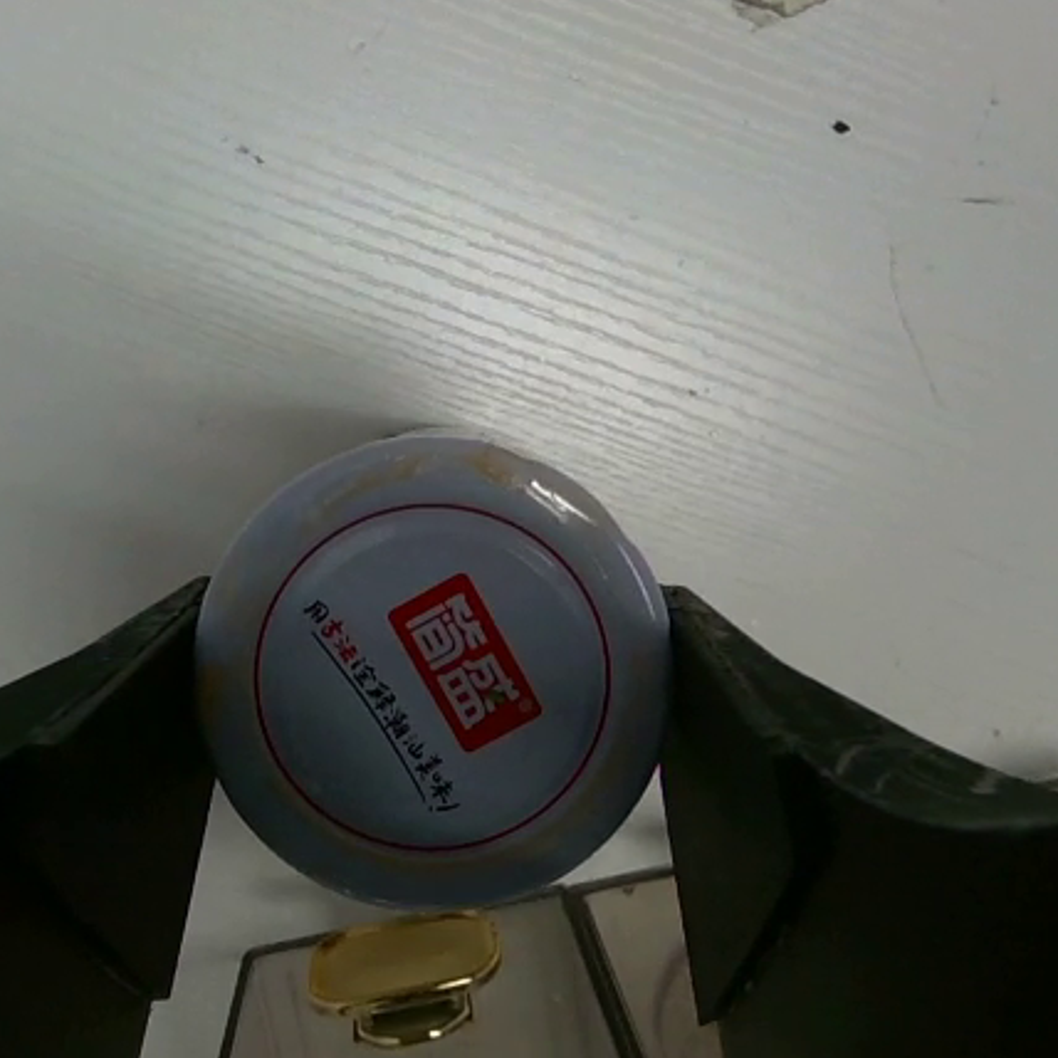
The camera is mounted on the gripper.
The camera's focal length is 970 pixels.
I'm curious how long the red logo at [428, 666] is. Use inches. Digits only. 0.8
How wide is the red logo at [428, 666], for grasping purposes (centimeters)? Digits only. 1.1
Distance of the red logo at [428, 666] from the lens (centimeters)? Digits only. 12.0
